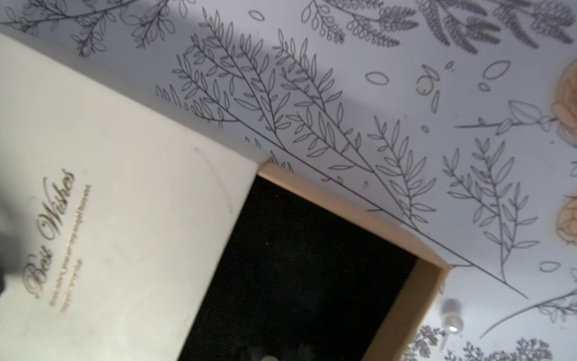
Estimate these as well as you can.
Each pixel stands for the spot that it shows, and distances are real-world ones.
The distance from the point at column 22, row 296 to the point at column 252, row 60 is 10.6 cm.
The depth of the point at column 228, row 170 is 8.2 cm.
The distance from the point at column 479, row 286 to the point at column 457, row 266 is 1.1 cm.
